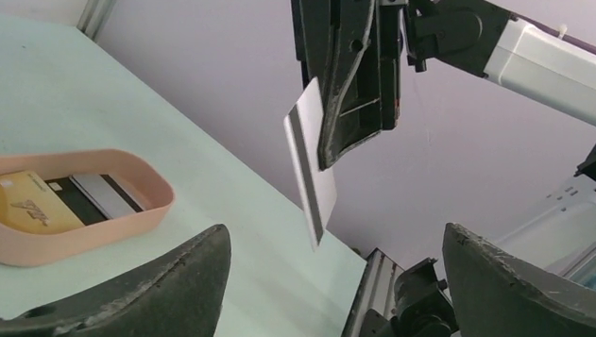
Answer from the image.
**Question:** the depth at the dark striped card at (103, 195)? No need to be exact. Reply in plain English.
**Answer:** Looking through the camera, the dark striped card at (103, 195) is about 46 cm away.

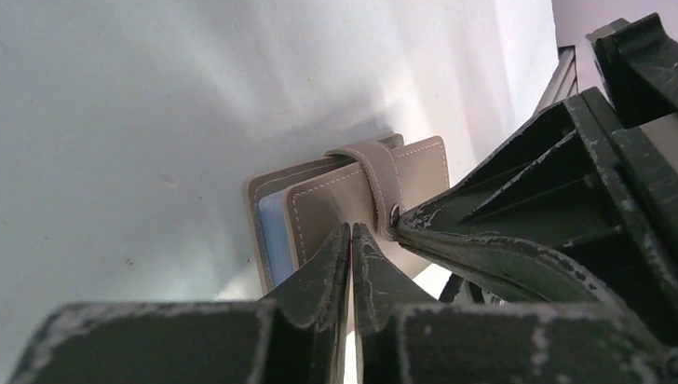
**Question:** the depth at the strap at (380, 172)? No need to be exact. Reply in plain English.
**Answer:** Looking through the camera, the strap at (380, 172) is about 16 cm away.

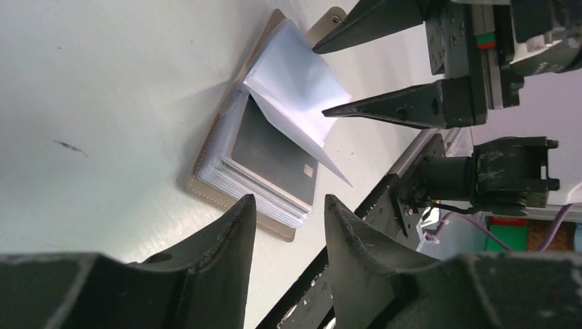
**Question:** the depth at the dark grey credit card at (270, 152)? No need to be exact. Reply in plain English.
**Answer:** Looking through the camera, the dark grey credit card at (270, 152) is about 20 cm away.

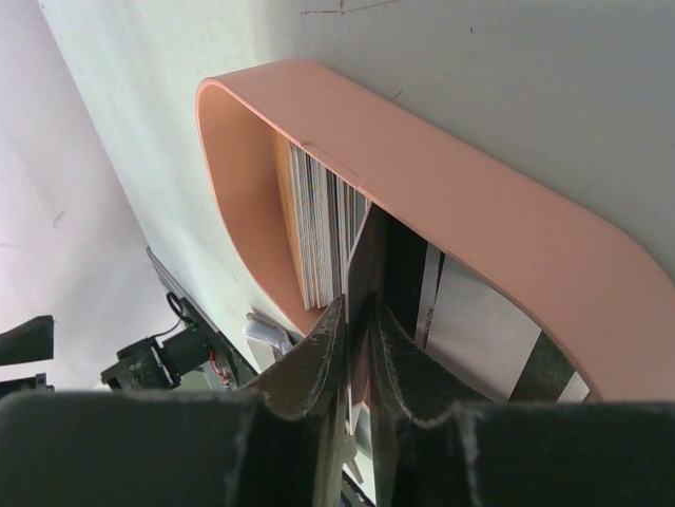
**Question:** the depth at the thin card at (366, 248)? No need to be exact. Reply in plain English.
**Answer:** Looking through the camera, the thin card at (366, 248) is about 13 cm away.

